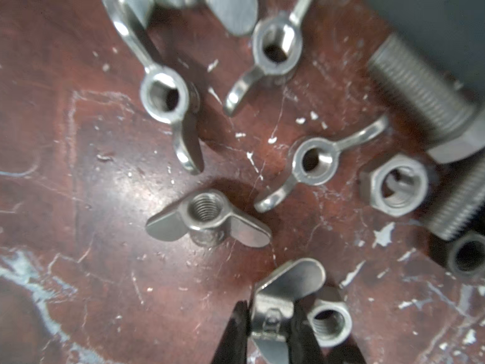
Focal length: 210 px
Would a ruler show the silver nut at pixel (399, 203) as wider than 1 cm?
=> Yes
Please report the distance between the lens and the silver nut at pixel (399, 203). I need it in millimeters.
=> 94
